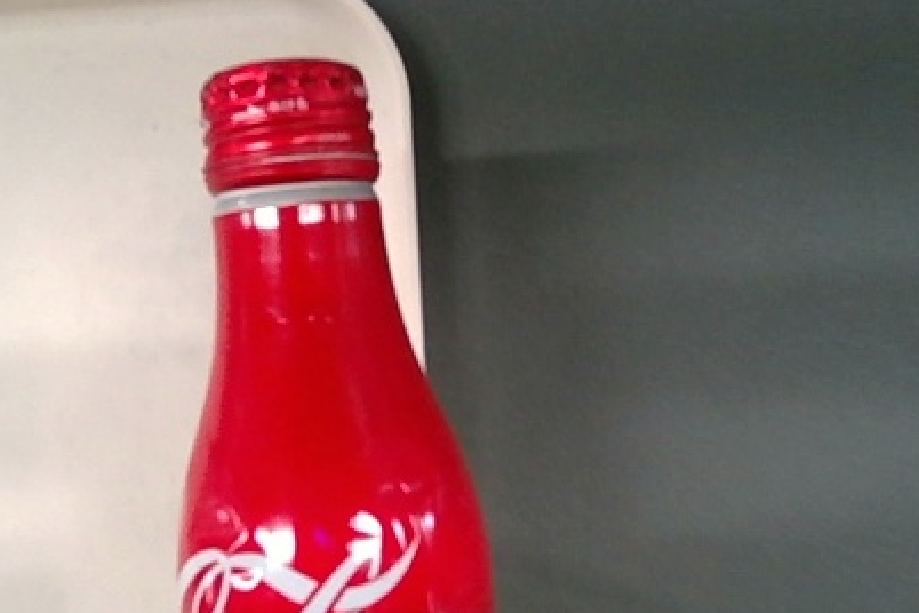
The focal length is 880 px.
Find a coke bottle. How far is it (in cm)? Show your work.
Location: (332, 559)
Edge pixels: (185, 500), (468, 477)
Size in the image = √((468 - 185)² + (500 - 477)²) = 284 px
Actual size ≈ 4.3 cm
Distance = focal length × actual size / size in the image = 880 × 4.3 / 284 = 13.3 cm
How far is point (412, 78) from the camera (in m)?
0.214
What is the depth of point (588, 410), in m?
0.221
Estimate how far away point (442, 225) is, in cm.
21.7
